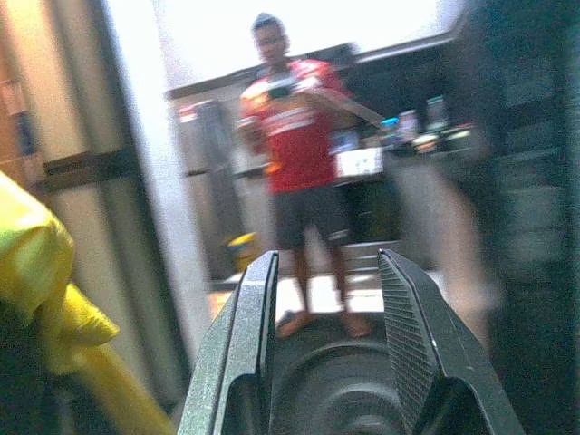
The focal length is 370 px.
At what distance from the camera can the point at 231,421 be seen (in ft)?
0.21

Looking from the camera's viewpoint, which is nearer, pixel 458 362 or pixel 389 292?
pixel 458 362

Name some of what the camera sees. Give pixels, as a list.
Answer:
- red shirt (304, 136)

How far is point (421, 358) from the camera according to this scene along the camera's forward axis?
0.07 meters

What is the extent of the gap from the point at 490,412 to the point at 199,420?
0.165 ft

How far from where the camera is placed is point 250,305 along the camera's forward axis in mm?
81

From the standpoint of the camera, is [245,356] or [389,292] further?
[389,292]

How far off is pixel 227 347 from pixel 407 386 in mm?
44

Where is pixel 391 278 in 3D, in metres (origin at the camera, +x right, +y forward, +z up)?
(0.027, 0.099, -0.018)

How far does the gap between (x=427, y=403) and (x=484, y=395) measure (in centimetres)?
1.1

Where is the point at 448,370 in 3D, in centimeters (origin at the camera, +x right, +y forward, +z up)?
(2.9, 6.6, -2.8)

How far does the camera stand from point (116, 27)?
3.245ft

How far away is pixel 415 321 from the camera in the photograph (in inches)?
3.13

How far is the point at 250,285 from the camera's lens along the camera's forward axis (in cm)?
8.7

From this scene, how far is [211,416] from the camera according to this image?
0.205ft

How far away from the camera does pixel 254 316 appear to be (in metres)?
0.08

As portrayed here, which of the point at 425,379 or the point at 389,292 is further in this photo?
the point at 389,292
